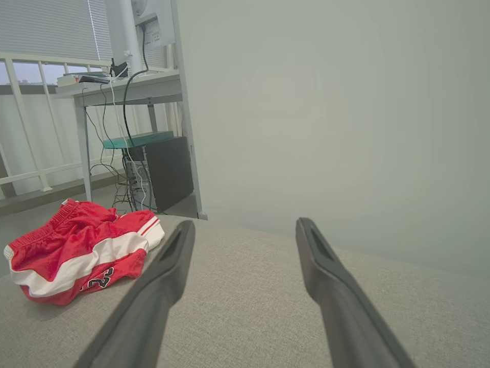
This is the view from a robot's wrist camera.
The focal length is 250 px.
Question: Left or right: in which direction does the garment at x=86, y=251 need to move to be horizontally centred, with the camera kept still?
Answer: right

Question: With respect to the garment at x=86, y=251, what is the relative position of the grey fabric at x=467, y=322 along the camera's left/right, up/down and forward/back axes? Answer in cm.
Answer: 47.4 to the right, 6.1 down and 10.1 back

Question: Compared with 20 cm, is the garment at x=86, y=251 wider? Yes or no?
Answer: yes

